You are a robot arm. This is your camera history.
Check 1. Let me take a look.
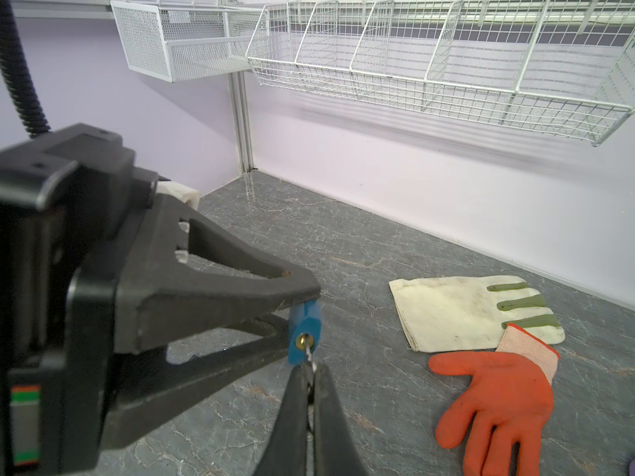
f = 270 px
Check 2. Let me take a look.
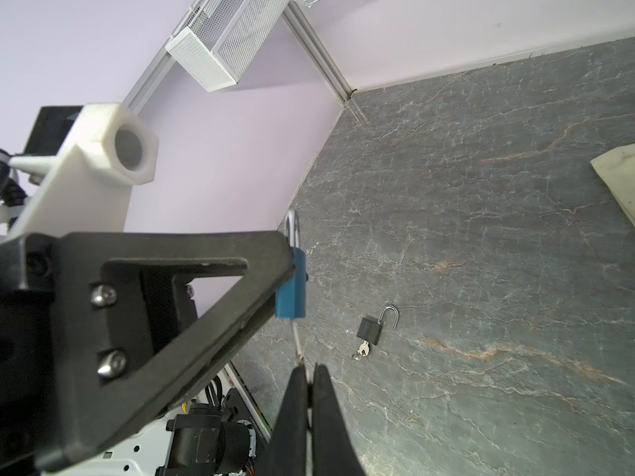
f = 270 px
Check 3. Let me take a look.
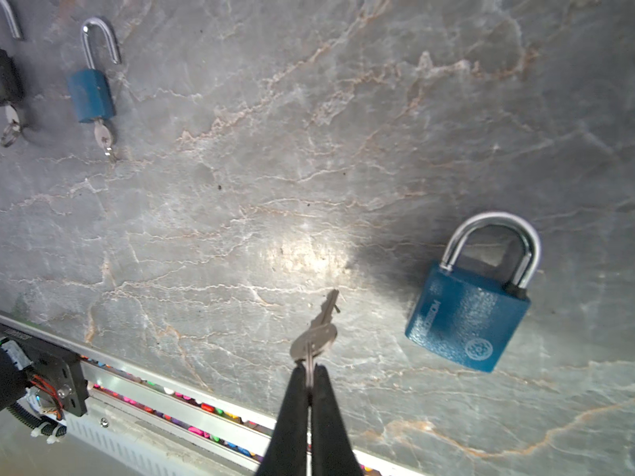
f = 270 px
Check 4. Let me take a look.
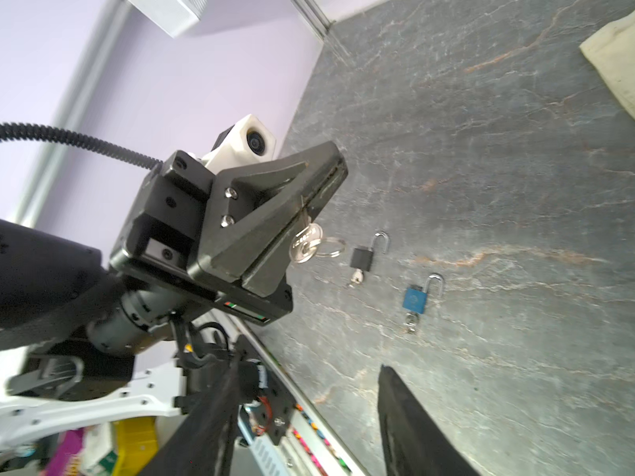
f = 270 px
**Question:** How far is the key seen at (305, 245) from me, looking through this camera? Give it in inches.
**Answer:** 4.8

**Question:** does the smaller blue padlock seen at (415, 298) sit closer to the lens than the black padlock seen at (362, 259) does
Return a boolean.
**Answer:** true

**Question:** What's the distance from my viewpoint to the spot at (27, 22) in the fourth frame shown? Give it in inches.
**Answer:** 15.7

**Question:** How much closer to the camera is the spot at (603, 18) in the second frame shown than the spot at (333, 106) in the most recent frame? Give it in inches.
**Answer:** 7.6

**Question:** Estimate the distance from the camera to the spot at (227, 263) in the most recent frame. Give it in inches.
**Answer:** 5.0

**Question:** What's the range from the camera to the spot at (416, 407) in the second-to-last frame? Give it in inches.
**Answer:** 5.9

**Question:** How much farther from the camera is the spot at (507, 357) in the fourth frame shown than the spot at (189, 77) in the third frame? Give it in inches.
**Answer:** 5.3

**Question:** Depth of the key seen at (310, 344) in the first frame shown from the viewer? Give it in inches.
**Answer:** 4.6

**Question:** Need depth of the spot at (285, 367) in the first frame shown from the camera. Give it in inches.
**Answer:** 14.8

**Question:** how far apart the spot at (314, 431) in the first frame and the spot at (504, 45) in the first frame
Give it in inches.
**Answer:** 22.6

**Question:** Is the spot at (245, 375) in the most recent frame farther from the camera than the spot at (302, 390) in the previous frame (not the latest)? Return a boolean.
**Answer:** true

